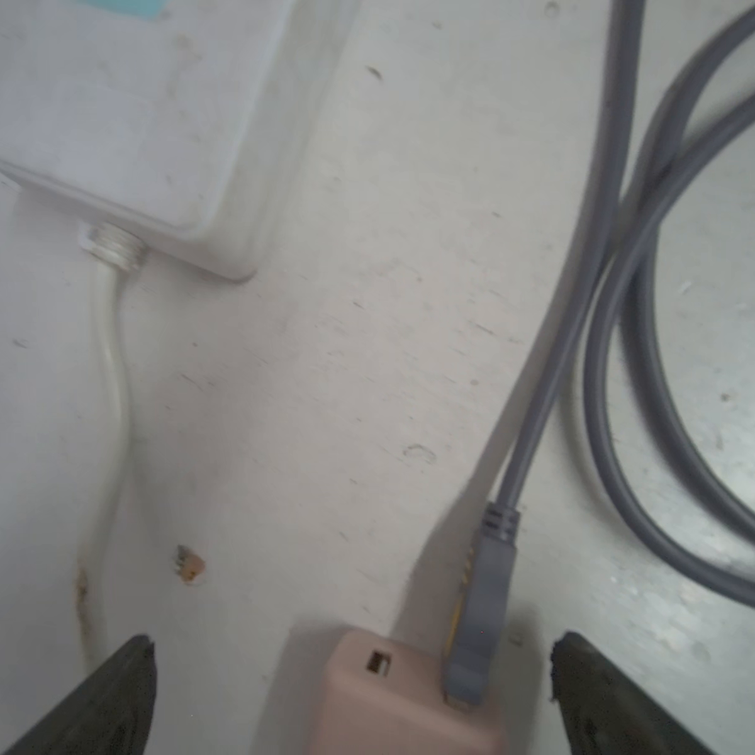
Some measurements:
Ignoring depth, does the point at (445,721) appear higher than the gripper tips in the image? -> No.
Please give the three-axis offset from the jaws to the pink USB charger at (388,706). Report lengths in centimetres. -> Right by 1.1 cm, then down by 0.9 cm, then back by 0.7 cm.
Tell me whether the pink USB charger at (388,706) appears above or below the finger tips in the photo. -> Below.
